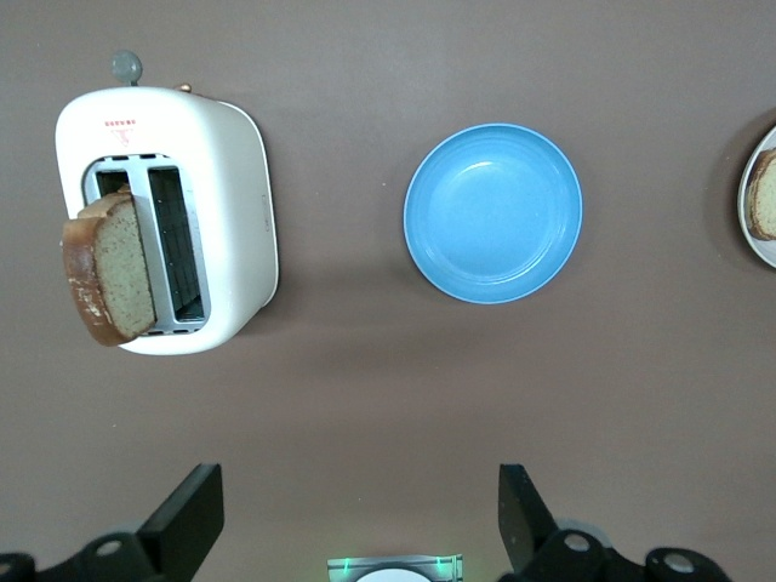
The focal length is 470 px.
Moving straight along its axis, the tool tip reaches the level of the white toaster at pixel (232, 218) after 241 mm.
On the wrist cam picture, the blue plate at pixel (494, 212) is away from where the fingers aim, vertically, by 124 mm up.
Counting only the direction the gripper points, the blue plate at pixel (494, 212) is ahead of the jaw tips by 383 mm.
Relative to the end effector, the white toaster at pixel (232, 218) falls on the left.
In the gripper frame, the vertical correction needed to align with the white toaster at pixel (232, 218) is 107 mm up.
